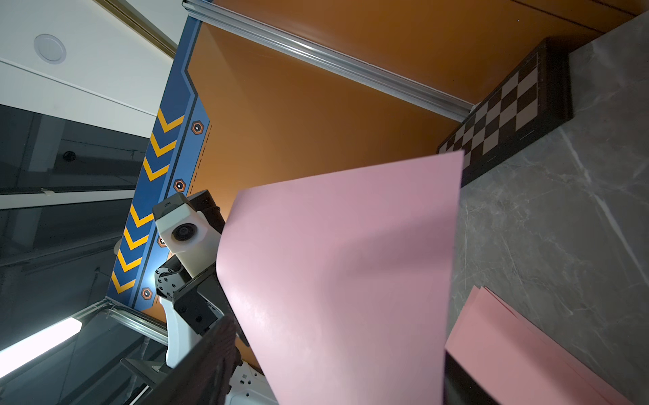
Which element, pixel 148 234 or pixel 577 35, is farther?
pixel 148 234

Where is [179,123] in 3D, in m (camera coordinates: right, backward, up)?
(-0.469, -0.774, 0.237)

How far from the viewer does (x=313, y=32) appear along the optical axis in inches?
25.25

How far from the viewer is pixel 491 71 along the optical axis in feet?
1.667

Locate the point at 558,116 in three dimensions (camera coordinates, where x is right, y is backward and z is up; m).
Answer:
(0.354, -0.333, 0.111)

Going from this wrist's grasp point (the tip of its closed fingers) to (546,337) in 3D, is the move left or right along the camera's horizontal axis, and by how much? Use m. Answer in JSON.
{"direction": "right", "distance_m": 0.259}

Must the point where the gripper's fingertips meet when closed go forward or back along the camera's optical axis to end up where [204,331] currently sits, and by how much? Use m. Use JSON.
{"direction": "forward", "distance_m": 0.158}

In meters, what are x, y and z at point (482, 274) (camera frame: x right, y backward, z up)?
(0.279, -0.383, -0.121)

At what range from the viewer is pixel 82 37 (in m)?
1.358

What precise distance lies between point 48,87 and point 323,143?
1.712 metres

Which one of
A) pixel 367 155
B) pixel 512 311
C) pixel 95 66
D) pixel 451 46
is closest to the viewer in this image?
pixel 512 311

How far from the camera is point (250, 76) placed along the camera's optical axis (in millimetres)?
748

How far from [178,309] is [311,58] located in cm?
71.5

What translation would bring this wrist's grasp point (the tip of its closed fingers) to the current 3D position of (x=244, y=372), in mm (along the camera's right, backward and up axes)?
(-151, -373, -285)

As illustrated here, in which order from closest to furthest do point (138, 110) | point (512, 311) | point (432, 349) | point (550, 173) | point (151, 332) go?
1. point (432, 349)
2. point (512, 311)
3. point (550, 173)
4. point (151, 332)
5. point (138, 110)

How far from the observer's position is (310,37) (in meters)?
0.669

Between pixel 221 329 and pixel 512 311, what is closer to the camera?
pixel 221 329

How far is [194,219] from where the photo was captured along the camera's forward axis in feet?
0.692

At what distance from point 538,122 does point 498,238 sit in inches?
7.01

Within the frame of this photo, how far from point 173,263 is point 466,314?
0.475 metres

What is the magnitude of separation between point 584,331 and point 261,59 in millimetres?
876

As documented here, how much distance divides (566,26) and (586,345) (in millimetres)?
428

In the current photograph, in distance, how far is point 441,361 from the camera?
0.066 meters

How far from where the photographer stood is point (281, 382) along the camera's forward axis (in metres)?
0.112

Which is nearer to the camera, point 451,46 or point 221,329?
point 221,329

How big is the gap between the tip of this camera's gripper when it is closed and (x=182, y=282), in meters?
0.308

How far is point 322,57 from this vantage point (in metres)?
0.704
